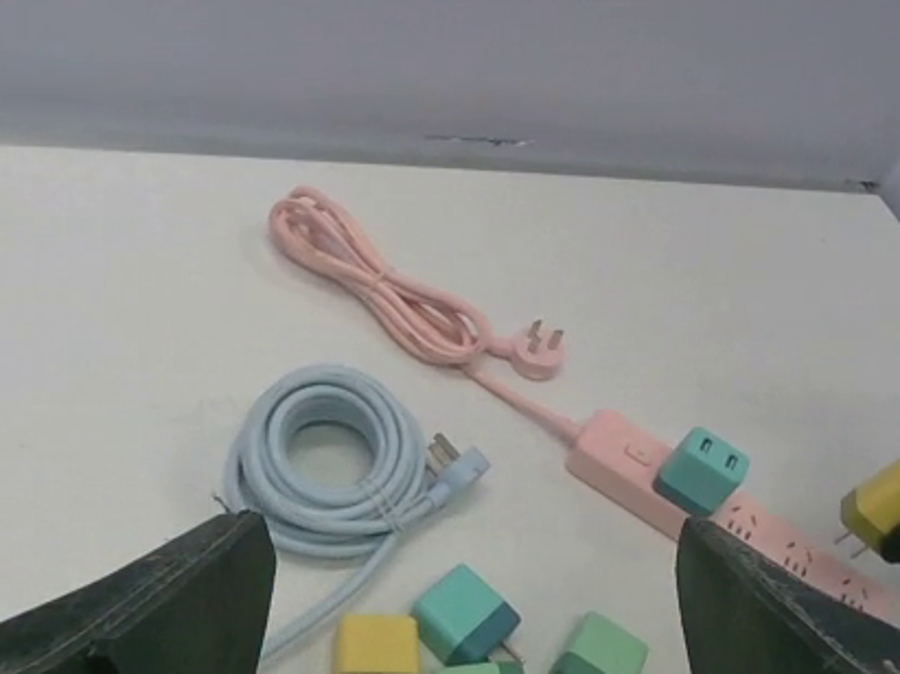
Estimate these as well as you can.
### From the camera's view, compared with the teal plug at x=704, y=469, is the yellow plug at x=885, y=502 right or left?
Right.

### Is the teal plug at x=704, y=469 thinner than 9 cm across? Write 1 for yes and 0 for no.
1

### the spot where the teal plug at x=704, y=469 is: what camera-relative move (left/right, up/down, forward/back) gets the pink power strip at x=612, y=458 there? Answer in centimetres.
Right by 4.9 cm, down by 0.5 cm and back by 3.6 cm.

